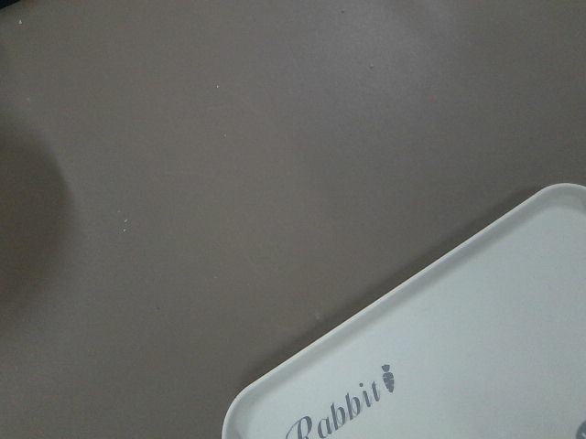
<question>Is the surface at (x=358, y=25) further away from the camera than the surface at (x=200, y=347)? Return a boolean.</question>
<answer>True</answer>
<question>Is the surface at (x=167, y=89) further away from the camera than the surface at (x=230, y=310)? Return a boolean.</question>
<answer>True</answer>
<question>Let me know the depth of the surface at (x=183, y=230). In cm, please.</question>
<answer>30.8 cm</answer>
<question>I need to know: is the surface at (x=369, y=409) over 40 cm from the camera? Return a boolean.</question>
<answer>False</answer>
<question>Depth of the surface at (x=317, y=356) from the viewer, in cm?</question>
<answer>28.0 cm</answer>
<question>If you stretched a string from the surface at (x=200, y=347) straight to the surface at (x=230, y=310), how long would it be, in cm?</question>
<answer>3.1 cm</answer>
